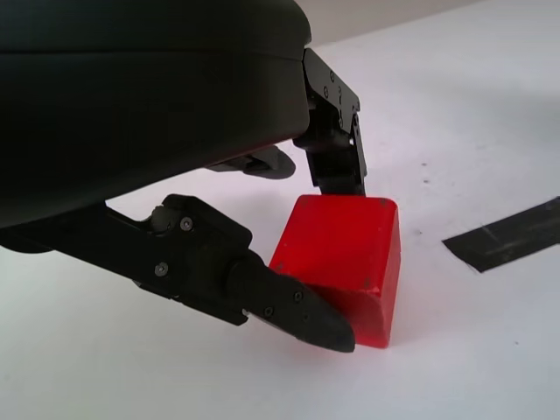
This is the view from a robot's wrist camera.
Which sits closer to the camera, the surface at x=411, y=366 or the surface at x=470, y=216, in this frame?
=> The surface at x=411, y=366
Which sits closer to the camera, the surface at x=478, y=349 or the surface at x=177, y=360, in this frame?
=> The surface at x=478, y=349
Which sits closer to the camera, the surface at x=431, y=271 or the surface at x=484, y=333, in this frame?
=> The surface at x=484, y=333
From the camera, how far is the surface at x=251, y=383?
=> 6.0 inches
